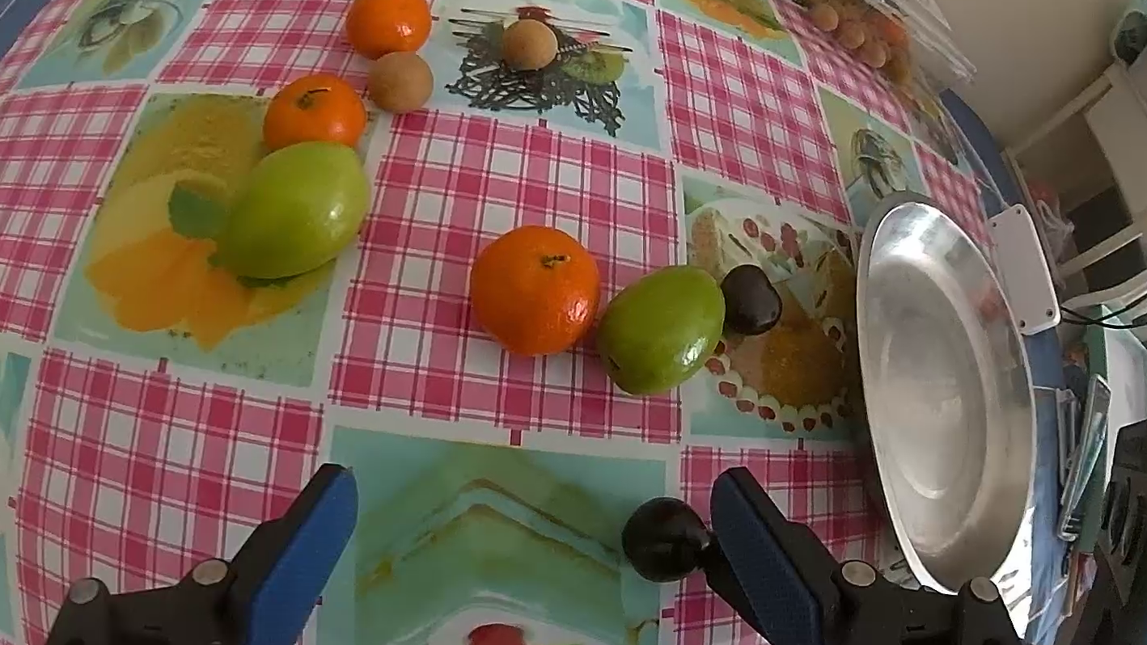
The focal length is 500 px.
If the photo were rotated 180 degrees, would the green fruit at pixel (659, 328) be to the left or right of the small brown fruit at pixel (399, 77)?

Left

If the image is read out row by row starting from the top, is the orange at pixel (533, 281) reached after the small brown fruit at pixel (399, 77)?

Yes

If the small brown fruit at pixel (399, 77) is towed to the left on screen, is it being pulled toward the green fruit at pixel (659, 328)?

No

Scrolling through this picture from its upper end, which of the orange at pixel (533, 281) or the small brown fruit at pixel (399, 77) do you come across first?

The small brown fruit

